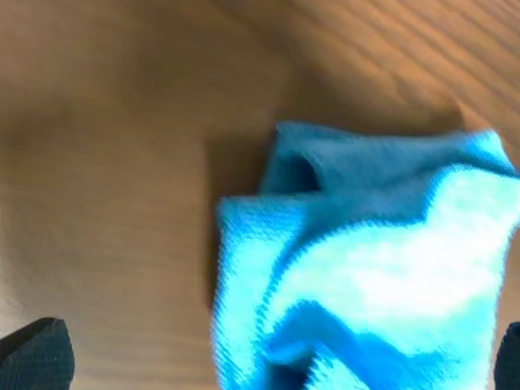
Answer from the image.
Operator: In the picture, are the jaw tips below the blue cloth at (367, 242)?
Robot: yes
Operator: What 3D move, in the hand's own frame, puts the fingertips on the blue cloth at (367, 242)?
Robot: right 3.3 cm / down 2.5 cm / forward 7.5 cm
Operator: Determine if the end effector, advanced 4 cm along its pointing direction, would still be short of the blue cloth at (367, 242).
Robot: yes
